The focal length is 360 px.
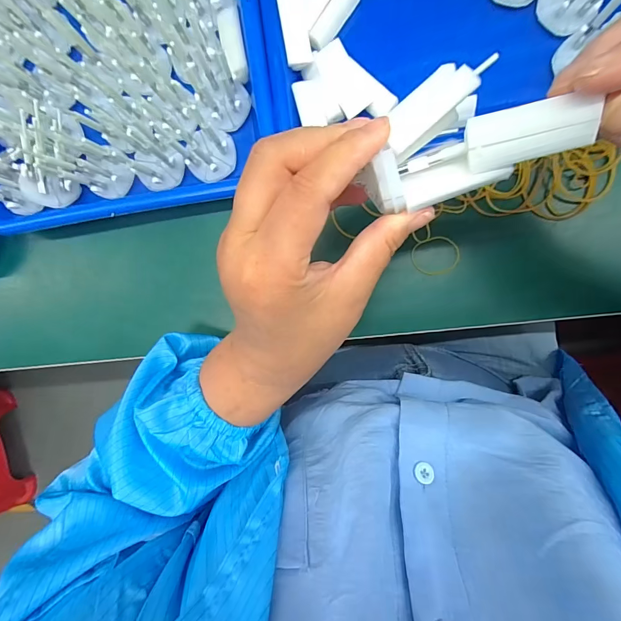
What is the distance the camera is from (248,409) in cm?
22.1

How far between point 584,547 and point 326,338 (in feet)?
0.503

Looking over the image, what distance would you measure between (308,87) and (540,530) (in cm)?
30.5

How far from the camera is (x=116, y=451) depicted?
0.229m

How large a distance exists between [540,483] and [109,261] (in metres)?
0.347

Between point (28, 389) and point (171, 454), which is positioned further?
point (28, 389)

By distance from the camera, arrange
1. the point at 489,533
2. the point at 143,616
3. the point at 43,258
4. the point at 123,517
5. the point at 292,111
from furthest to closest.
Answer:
the point at 43,258, the point at 292,111, the point at 123,517, the point at 489,533, the point at 143,616

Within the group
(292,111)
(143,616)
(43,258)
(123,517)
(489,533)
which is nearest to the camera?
(143,616)

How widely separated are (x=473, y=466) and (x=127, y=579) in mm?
200

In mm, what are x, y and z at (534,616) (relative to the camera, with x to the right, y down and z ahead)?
(101, 138, 160)

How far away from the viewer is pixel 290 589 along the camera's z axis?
164 millimetres

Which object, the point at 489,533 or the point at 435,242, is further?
the point at 435,242

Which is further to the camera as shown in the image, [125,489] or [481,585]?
[125,489]

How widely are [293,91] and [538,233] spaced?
245mm

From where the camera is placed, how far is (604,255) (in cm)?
30.2

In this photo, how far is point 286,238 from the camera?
147mm

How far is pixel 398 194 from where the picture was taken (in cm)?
16.1

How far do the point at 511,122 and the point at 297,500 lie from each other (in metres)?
0.209

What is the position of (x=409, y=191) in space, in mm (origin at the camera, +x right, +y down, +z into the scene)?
(44, -53, 165)

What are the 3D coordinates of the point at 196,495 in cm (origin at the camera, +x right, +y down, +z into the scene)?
(-7.1, 11.5, 22.2)

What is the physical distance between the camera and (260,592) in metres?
0.158

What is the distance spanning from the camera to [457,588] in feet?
0.563

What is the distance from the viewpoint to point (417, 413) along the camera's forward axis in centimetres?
23.3
